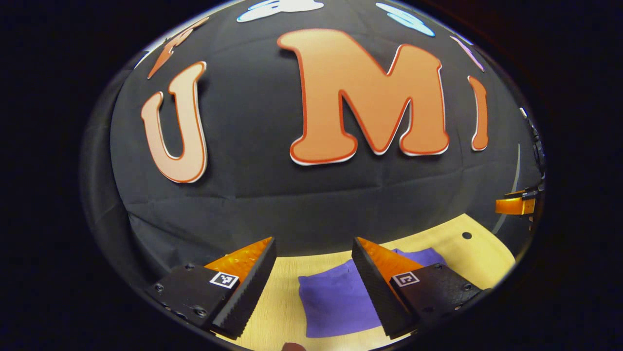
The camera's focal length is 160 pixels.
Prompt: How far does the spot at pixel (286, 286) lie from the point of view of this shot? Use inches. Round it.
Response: Approximately 14in.

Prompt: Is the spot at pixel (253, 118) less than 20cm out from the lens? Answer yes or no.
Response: No.

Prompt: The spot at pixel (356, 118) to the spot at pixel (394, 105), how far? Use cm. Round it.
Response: The distance is about 9cm.

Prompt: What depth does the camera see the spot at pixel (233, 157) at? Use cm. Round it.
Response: The depth is 30cm.

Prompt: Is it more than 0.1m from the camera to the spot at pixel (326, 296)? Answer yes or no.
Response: Yes.

